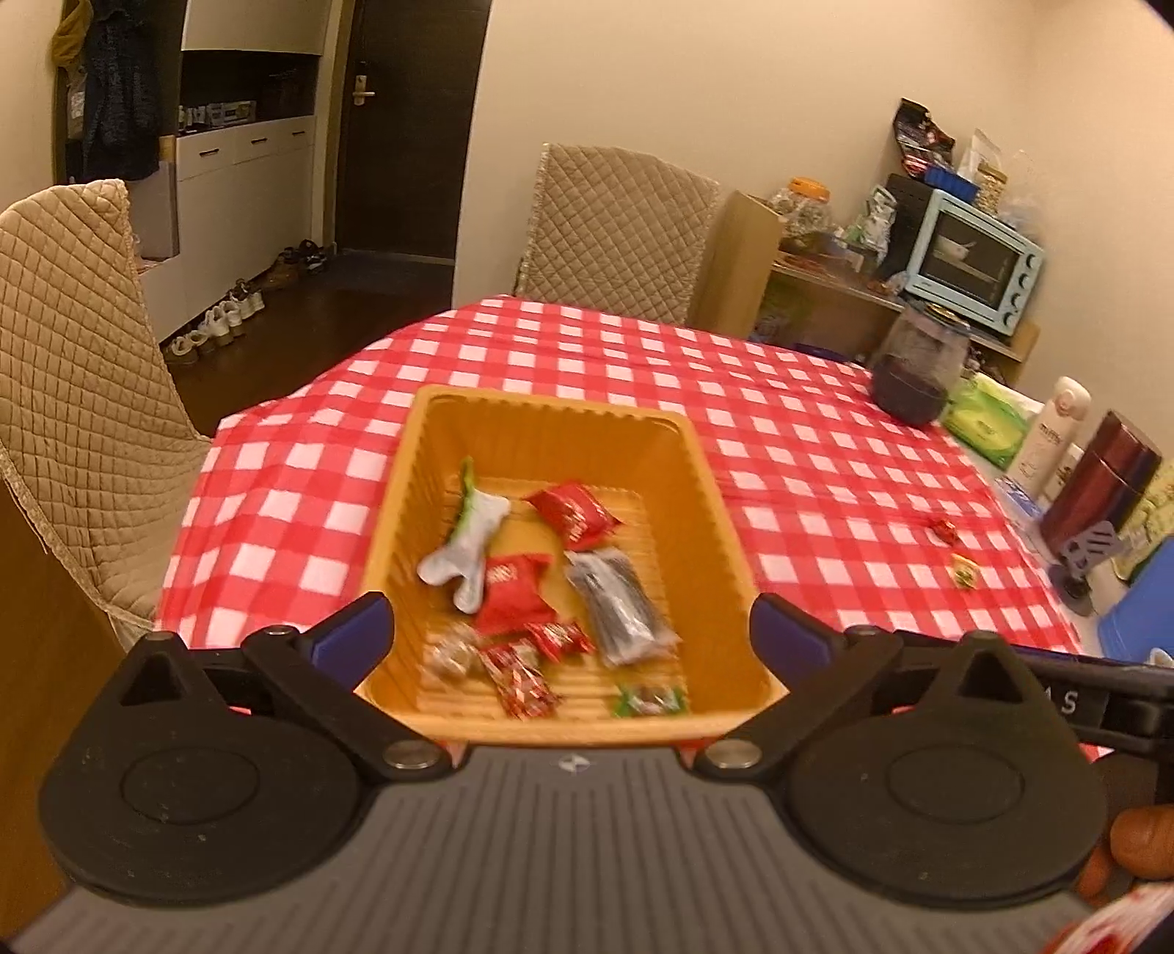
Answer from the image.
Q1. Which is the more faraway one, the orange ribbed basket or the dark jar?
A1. The dark jar is deeper.

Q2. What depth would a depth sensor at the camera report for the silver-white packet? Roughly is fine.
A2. Close to 34 cm.

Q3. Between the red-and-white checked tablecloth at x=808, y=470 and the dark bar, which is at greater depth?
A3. The farther one is the red-and-white checked tablecloth.

